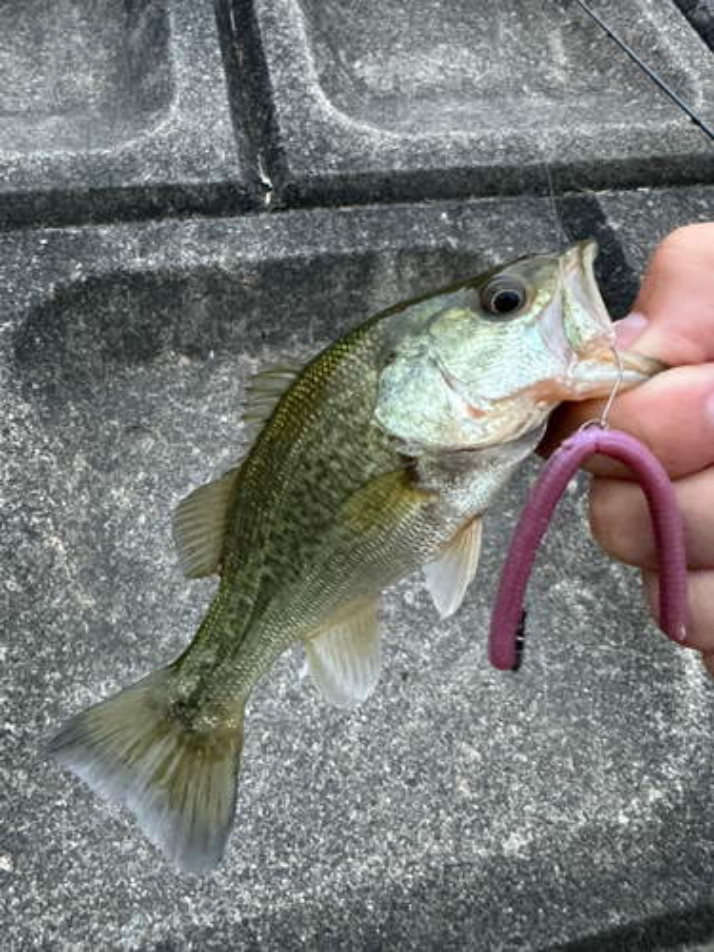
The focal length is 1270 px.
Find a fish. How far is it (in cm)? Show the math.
Pixel: (347, 520)
Edge pixels: (113, 800), (581, 246)
Apparent span = √((581 − 113)² + (800 − 246)²) = 725 px
Actual span ≈ 17.4 cm
Depth = focal length × actual span / apparent span = 1270 × 17.4 / 725 = 30.5 cm
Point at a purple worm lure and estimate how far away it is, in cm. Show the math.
Pixel: (543, 515)
Edge pixels: (490, 655), (657, 461)
Apparent span = √((657 − 490)² + (655 − 461)²) = 256 px
Actual span ≈ 5.7 cm
Depth = focal length × actual span / apparent span = 1270 × 5.7 / 256 = 28.3 cm
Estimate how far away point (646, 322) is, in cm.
29.4
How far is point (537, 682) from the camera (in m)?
0.403
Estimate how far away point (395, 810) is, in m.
0.372
